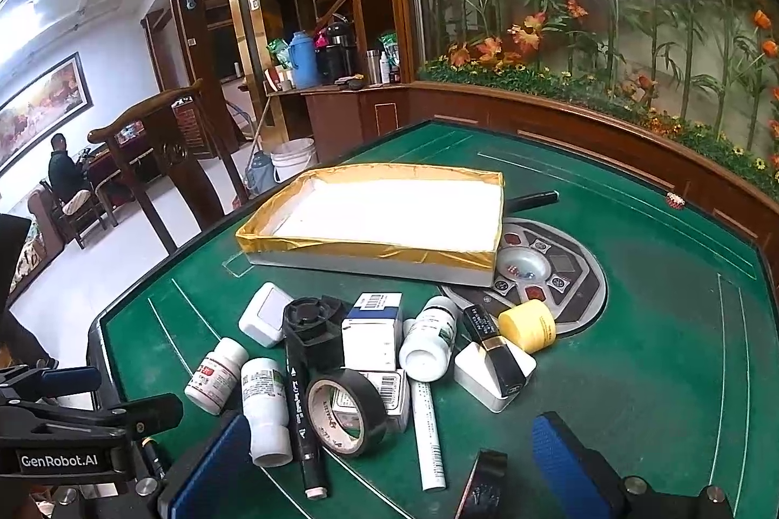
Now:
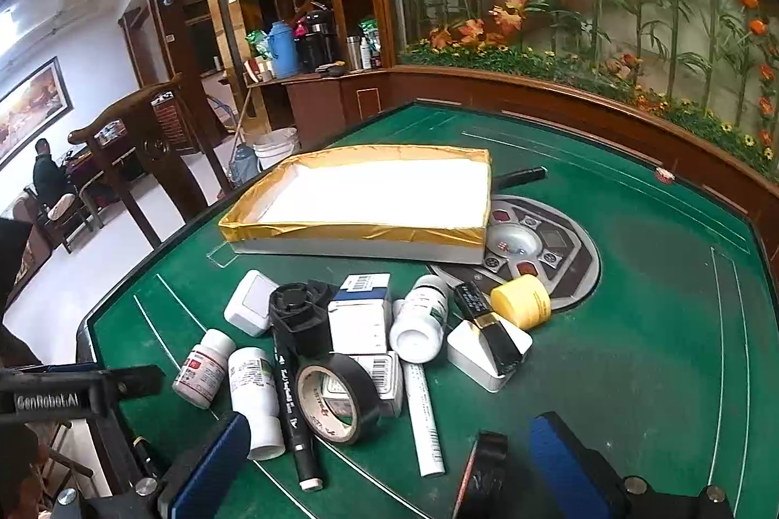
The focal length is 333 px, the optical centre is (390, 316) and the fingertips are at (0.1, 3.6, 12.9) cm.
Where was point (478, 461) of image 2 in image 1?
[478, 477]
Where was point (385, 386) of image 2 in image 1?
[393, 402]
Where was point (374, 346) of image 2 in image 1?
[384, 364]
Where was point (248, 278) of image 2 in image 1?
[263, 290]
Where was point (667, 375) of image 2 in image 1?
[666, 400]
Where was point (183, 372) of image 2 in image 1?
[196, 378]
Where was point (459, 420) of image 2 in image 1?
[462, 438]
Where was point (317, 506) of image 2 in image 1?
[320, 514]
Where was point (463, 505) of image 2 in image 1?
out of view
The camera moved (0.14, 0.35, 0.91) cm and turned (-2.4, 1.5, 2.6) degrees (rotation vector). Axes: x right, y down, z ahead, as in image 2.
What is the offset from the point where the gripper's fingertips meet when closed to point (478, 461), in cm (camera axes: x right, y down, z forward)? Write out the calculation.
Match in image 1: (478, 477)
Lens distortion: too large to triangulate
Depth by eye ≈ 14.6 cm
Right of the camera ≈ 4.2 cm
Down from the camera ≈ 7.0 cm
From the fingertips = (right, down, depth) − fingertips = (4.2, 7.0, 14.6) − (0.1, 3.6, 12.9) = (4.1, 3.4, 1.7) cm
Between the fingers? no
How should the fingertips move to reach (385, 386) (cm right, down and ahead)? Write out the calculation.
Match in image 1: (393, 402)
Lens distortion: small
With the camera's turn undone = (393, 402) rotated by (2.4, -1.5, -2.6) degrees = (388, 387)
Shift in x = 388 − 385 = 3 px, too small to triangulate
Depth by eye ≈ 19.9 cm
Right of the camera = (x − centre x) × depth ÷ focal length = (385 − 390) × 19.9 ÷ 333 = -0.3 cm
Down from the camera = (y − centre y) × depth ÷ focal length = (386 − 316) × 19.9 ÷ 333 = 4.2 cm
From the fingertips = (right, down, depth) − fingertips = (-0.3, 4.2, 19.9) − (0.1, 3.6, 12.9) = (-0.4, 0.6, 7.0) cm
Between the fingers? no
